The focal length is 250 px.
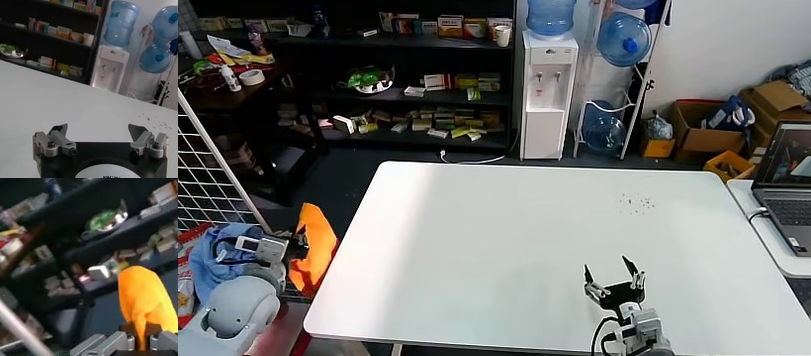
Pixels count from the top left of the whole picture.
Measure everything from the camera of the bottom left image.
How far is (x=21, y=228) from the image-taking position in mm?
1659

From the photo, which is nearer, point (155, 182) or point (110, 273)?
point (155, 182)

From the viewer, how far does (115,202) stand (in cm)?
183.2

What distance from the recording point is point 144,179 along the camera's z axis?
5.553 feet

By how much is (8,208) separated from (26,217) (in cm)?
35.1

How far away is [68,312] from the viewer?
6.772ft

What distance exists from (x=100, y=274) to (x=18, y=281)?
29.25 inches

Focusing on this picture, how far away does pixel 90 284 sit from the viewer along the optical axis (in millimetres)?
2042

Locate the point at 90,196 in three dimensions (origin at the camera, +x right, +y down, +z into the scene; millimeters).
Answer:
(19, -509, 1843)

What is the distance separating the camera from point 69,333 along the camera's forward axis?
1850mm

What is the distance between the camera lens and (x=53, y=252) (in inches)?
70.02

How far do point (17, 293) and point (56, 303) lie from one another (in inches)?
33.74

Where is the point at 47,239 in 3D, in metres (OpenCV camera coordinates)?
(-0.269, -0.185, 1.736)

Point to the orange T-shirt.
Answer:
(142, 300)

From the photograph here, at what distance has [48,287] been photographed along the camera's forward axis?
7.620 ft

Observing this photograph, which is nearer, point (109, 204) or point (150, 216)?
point (150, 216)

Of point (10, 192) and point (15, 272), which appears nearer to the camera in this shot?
point (10, 192)

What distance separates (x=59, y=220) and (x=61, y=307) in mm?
733
